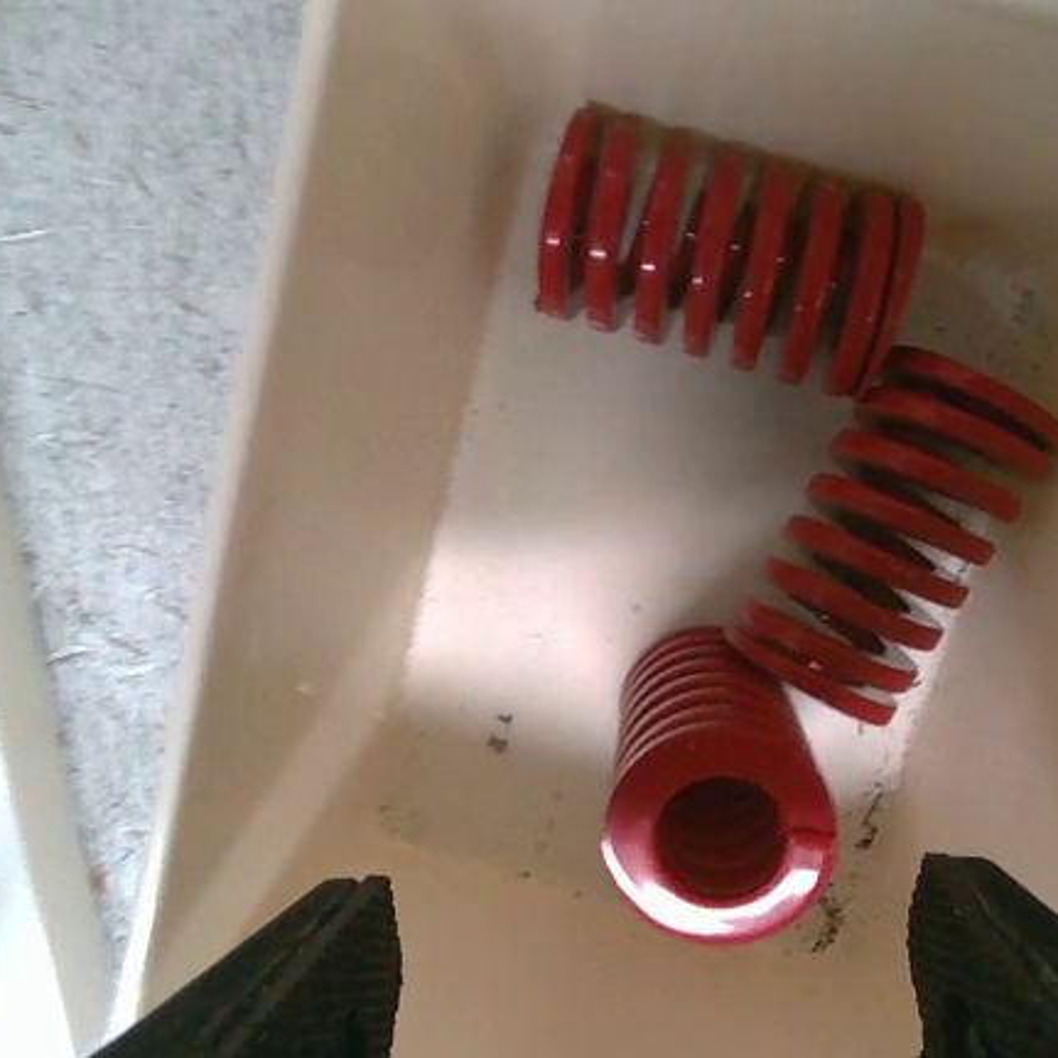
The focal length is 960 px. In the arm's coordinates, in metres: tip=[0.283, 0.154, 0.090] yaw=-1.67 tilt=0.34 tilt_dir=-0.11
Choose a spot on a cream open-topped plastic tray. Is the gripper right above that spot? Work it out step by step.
Cream open-topped plastic tray: at (342, 492)
Where the gripper would land: (640, 815)
Error right in the image ≈ -0.038 m
Error up in the image ≈ 0.041 m
Image right, in the arm's axes = (cos(yaw), sin(yaw)) = (cos(-1.67), sin(-1.67)) = (-0.099, -0.995)
Image up, in the arm's axes = (-sin(yaw), cos(yaw)) = (0.995, -0.099)
Move = error right * image right + error up * image up = -0.038 * (-0.099, -0.995) + 0.041 * (0.995, -0.099) = (0.045, 0.034) m
Target = tip + move = (0.283, 0.154) + (0.045, 0.034) = (0.328, 0.188) m
Distance to move = sqrt(0.045^2 + 0.034^2) = 0.056 m
Lined up (within 0.02 m)? 0.056 >= 0.02, so no
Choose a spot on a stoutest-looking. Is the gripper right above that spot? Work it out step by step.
Stoutest-looking: at (722, 246)
Where the gripper would land: (640, 815)
Error right in the image ≈ 0.012 m
Error up in the image ≈ 0.074 m
Image right, in the arm's axes = (cos(yaw), sin(yaw)) = (cos(-1.67), sin(-1.67)) = (-0.099, -0.995)
Image up, in the arm's axes = (-sin(yaw), cos(yaw)) = (0.995, -0.099)
Move = error right * image right + error up * image up = 0.012 * (-0.099, -0.995) + 0.074 * (0.995, -0.099) = (0.072, -0.019) m
Target = tip + move = (0.283, 0.154) + (0.072, -0.019) = (0.355, 0.135) m
Distance to move = sqrt(0.072^2 + (-0.019)^2) = 0.074 m
Lined up (within 0.02 m)? 0.074 >= 0.02, so no
